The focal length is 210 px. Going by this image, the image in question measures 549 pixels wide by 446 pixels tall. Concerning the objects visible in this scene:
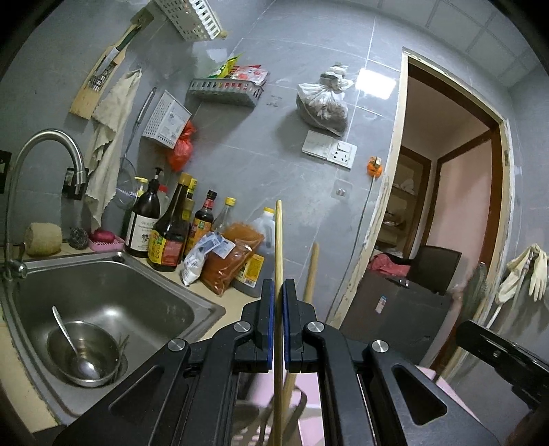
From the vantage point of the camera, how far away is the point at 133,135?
0.479 meters

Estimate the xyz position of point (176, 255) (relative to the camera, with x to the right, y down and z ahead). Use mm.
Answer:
(-268, 64, 522)

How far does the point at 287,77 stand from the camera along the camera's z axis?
66.0cm

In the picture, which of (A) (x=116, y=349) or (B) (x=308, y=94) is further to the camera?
(B) (x=308, y=94)

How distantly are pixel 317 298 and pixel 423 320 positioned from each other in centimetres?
83.9

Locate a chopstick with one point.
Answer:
[279,247]

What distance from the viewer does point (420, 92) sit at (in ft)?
3.799

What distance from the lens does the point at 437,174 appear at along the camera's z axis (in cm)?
154.8

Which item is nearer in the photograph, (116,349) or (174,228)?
(116,349)

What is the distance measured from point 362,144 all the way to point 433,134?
174.3 centimetres

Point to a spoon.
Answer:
(70,340)

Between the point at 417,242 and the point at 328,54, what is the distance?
1723 mm

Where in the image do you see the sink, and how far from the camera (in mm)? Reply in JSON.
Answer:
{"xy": [113, 285], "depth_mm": 420}

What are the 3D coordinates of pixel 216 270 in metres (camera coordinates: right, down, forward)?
(-0.156, 0.103, 0.534)

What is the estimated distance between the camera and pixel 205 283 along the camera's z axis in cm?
53.9

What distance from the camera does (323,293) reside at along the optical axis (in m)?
0.656

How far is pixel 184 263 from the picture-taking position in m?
0.513

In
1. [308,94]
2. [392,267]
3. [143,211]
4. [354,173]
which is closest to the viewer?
[143,211]

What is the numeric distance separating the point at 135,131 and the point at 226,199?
375 millimetres

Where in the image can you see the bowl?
[62,360]

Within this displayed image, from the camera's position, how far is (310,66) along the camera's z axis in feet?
2.119
